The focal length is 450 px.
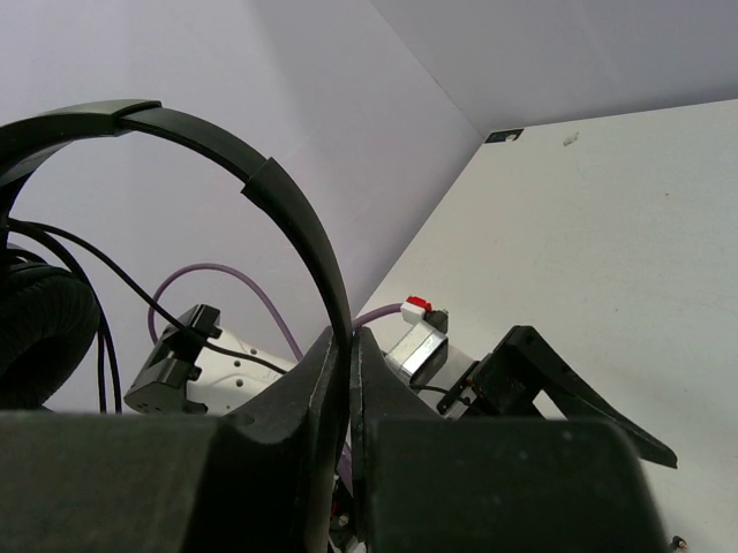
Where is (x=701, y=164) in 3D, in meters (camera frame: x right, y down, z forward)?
(0.438, -0.157, 0.588)

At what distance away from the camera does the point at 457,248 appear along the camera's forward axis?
886mm

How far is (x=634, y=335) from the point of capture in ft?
1.703

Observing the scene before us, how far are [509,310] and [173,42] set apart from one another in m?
0.730

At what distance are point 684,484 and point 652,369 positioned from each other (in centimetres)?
12.1

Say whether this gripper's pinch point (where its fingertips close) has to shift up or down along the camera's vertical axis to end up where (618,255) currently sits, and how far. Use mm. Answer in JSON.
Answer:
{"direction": "up", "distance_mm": 54}

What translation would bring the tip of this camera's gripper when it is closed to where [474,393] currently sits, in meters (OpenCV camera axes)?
(0.082, 0.063, 0.177)

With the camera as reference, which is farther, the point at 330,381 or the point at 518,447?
the point at 330,381

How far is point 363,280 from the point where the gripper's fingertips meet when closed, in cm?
88.8

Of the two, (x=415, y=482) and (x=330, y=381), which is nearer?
(x=415, y=482)

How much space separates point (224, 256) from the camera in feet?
2.940

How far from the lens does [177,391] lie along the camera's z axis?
0.399 metres

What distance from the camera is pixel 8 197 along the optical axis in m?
0.125

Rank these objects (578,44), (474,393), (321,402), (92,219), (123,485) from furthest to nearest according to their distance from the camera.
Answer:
(92,219) > (578,44) > (474,393) > (321,402) > (123,485)

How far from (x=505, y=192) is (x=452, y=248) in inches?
5.78

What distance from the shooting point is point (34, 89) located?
71.1cm

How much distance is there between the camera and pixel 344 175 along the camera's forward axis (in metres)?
0.966

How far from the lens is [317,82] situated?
90.1 centimetres

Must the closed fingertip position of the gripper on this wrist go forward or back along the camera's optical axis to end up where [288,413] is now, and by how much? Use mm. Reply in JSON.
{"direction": "back", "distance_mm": 73}

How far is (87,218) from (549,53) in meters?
0.844

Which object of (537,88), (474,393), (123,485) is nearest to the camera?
(123,485)

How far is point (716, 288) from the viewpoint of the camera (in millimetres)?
483

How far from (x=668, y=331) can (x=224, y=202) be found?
749 mm

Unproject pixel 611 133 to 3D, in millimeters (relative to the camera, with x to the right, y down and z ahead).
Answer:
(408, -253, 752)

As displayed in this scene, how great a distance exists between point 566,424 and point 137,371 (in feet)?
3.158

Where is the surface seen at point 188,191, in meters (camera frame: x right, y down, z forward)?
(-0.339, -0.171, 0.842)
